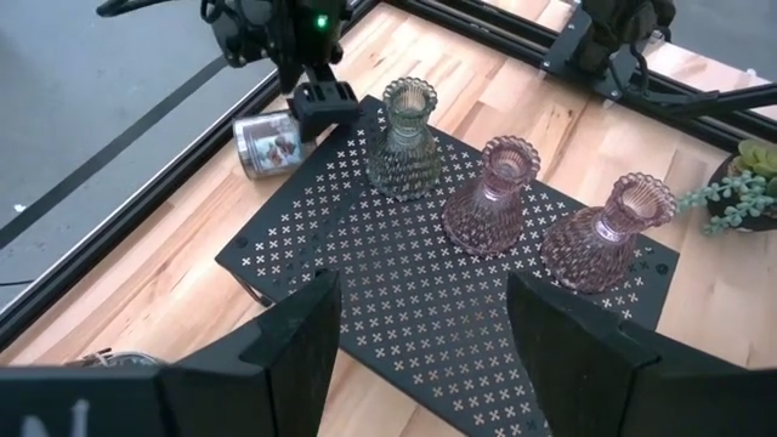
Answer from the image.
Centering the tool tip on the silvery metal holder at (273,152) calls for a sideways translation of 141 mm to the left.
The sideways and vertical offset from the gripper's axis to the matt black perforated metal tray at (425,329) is 14 mm to the right and 119 mm down.
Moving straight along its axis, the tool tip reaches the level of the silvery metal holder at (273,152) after 335 mm.
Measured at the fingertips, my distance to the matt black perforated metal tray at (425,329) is 193 mm.
